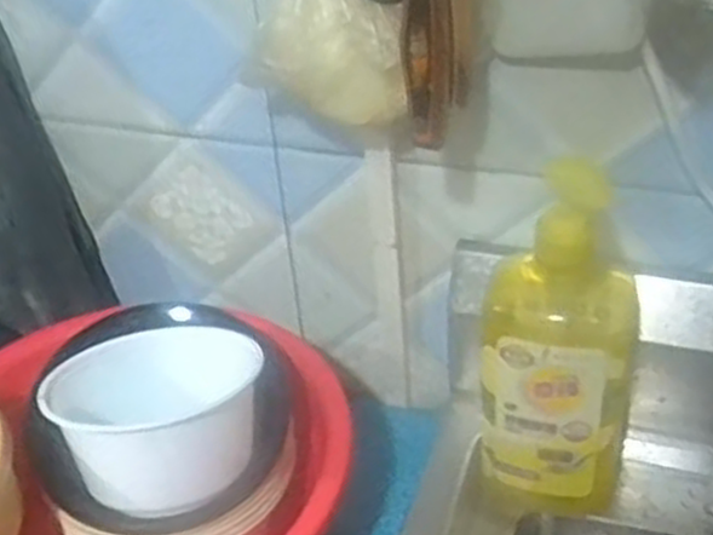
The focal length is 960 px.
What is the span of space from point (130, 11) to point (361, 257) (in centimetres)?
24.9

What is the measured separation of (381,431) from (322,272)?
0.153 meters

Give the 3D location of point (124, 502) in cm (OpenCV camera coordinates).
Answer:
(-14.4, 14.6, 59.9)

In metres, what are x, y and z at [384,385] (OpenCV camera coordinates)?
(0.025, 0.104, 0.843)

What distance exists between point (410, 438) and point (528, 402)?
0.220 metres

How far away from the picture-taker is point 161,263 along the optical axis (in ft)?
2.751

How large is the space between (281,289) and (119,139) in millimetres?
179

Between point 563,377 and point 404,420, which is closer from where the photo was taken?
point 563,377

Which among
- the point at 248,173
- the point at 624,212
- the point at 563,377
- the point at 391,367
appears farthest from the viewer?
the point at 391,367

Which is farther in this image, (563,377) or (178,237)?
(178,237)

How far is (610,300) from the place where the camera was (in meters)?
0.636

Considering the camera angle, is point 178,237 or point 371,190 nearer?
point 371,190

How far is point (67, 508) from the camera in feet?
2.048

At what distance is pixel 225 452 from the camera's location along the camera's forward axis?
0.615 meters

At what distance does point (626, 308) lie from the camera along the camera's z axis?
64.1 cm

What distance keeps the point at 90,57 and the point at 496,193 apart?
0.320 m

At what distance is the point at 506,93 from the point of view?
0.633 metres

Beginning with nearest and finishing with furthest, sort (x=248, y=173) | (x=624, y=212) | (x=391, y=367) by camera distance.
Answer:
(x=624, y=212)
(x=248, y=173)
(x=391, y=367)

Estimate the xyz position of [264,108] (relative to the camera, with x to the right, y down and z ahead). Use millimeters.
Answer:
(-67, -116, 699)

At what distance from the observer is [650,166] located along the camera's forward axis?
627mm

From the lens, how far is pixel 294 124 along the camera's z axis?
2.282 feet

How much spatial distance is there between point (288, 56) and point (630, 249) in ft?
0.910

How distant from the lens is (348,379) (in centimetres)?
86.2
